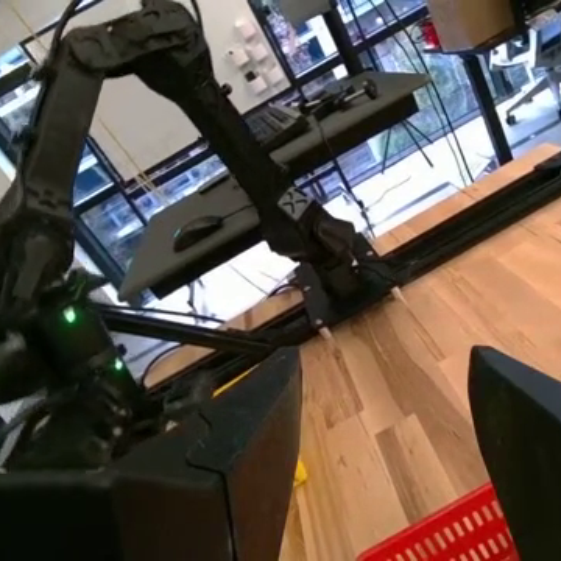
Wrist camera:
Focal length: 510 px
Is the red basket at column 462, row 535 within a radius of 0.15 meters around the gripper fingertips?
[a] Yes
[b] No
[b] No
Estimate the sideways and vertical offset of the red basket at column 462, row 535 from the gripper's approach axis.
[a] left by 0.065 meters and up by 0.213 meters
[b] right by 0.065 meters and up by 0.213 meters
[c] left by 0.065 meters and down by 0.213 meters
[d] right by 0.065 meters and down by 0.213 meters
[d] right by 0.065 meters and down by 0.213 meters
